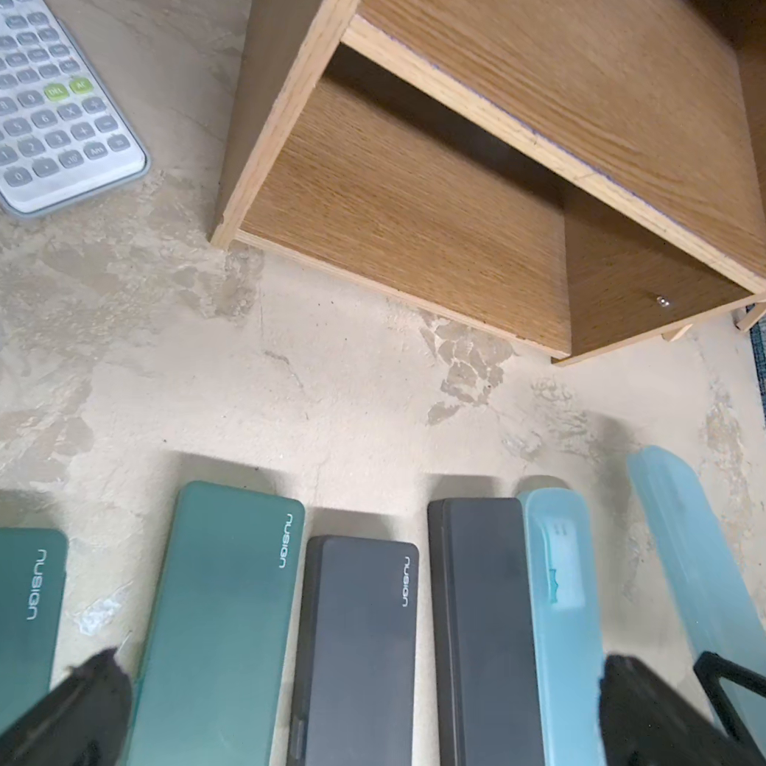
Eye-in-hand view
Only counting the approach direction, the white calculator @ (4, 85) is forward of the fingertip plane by 9.2in.
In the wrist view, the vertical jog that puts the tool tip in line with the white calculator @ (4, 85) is 4.3in up.
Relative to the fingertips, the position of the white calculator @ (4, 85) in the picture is higher.
